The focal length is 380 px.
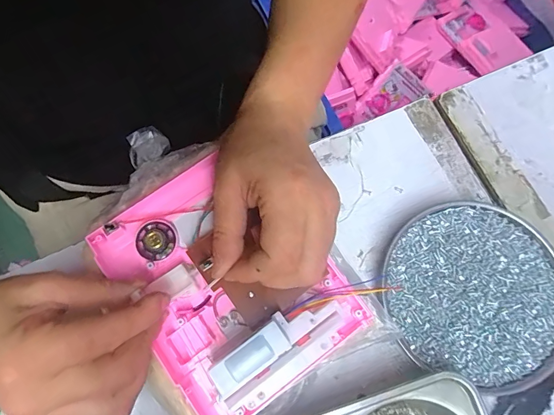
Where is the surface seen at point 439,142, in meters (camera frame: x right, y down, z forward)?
(0.142, -0.057, 0.347)

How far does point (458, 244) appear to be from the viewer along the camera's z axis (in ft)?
1.000

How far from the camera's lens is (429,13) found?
42.32 inches

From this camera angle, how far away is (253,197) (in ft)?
0.753

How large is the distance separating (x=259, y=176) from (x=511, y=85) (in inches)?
10.98

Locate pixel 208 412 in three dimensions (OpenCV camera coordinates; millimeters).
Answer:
(-46, 135, 248)

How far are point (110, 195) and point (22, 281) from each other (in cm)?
17.8

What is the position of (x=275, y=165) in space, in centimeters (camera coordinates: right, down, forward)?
(-0.1, -2.4, 21.4)

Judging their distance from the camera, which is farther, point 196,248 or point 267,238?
point 196,248

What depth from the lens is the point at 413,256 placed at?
0.305m

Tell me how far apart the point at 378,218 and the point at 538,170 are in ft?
0.461

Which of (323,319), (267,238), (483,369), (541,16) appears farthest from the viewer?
(541,16)

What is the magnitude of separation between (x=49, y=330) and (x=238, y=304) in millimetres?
116

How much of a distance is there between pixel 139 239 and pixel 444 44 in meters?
1.066

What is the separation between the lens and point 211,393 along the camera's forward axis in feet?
0.828

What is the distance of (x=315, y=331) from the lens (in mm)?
250

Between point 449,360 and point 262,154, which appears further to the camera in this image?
point 449,360

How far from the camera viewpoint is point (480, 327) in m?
0.292

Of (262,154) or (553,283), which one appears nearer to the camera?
(262,154)

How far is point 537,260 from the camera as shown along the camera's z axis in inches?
11.87

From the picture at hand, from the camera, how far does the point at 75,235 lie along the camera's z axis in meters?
0.373

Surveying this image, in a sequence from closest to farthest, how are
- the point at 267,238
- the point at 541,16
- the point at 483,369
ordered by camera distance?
1. the point at 267,238
2. the point at 483,369
3. the point at 541,16

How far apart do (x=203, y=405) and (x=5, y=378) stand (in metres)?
0.119
